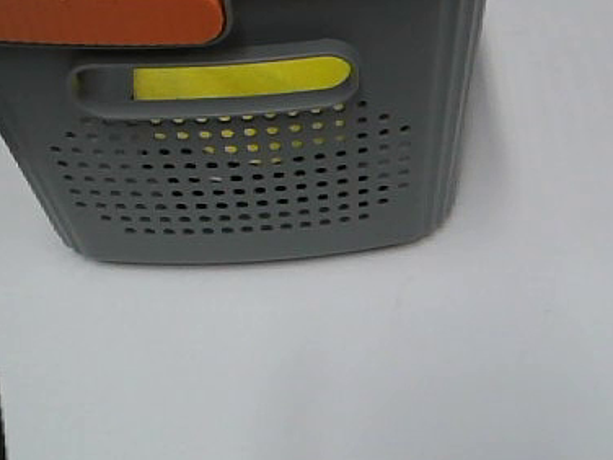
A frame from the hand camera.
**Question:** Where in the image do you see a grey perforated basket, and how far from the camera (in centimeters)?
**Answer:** (286,167), 37.0 centimeters

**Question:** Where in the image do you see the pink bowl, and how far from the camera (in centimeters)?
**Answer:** no pink bowl in this image

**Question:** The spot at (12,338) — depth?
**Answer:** 42.7 centimeters

